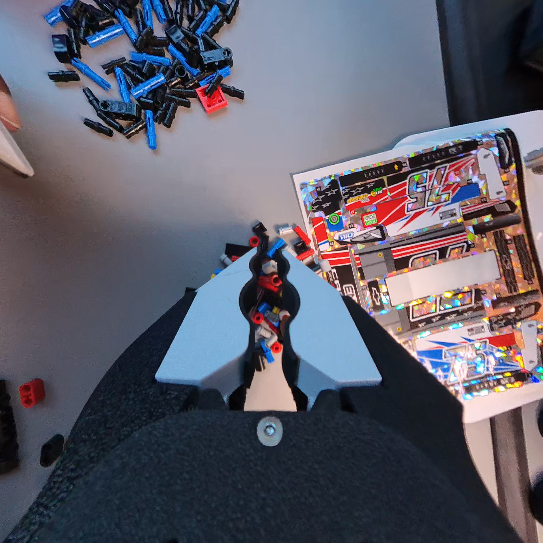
[INFO] pixel (348, 161) vs pixel (314, 276) nearer: pixel (314, 276)
[INFO] farther target (pixel (173, 68), pixel (473, 22)): pixel (473, 22)
[INFO] nearer item, pixel (6, 226) vs pixel (521, 510): pixel (6, 226)
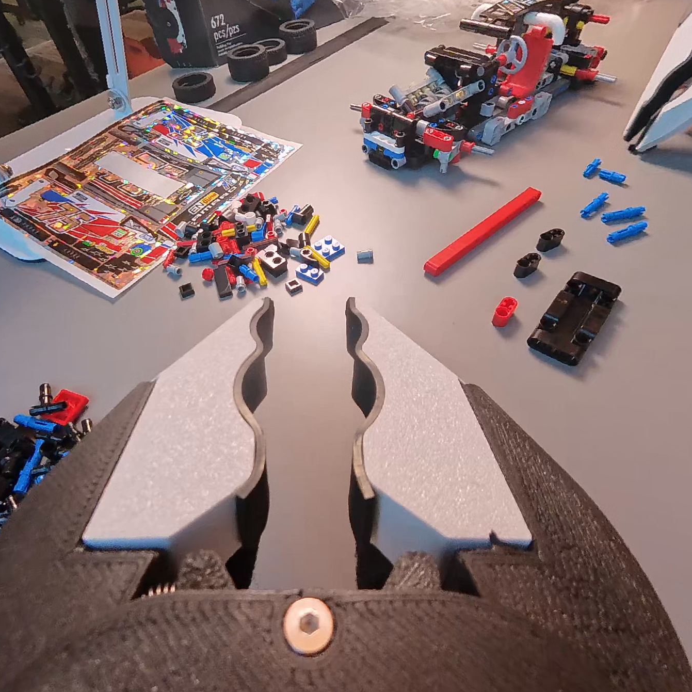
[INFO] pixel (208, 498) vs pixel (583, 485) nearer: pixel (208, 498)
[INFO] farther target (pixel (469, 207), pixel (461, 570)): pixel (469, 207)
[INFO] nearer item, pixel (684, 80) vs pixel (370, 585): pixel (370, 585)
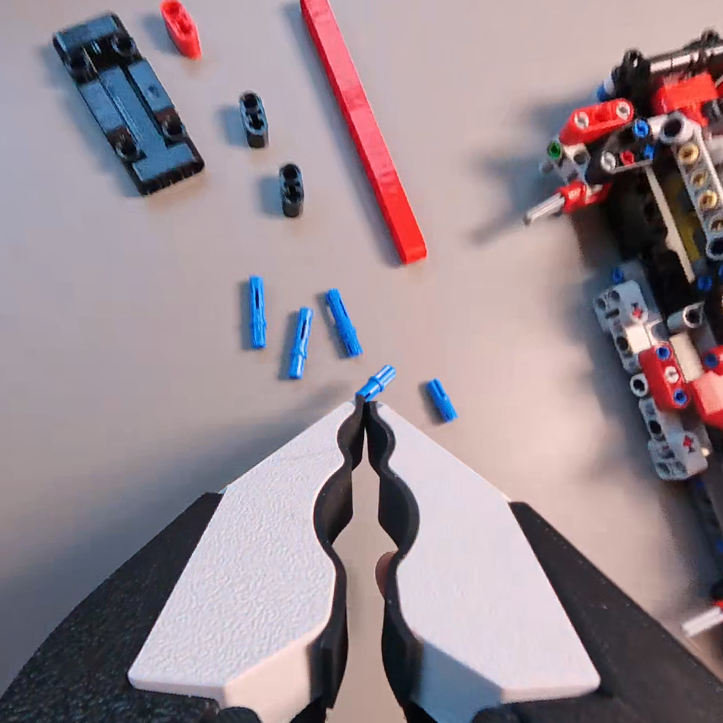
[INFO] pixel (4, 496) vs pixel (250, 178) nearer: pixel (4, 496)
[INFO] farther target (pixel (683, 571), pixel (157, 6)): pixel (157, 6)
[INFO] nearer item, pixel (704, 640) vs pixel (708, 70): pixel (704, 640)
